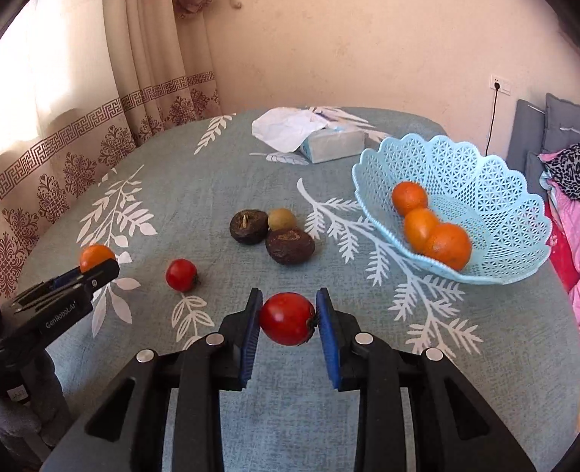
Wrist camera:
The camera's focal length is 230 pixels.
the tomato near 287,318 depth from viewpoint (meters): 0.108
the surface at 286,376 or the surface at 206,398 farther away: surface at 286,376
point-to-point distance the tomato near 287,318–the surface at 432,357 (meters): 0.069
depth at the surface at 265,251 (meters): 0.216
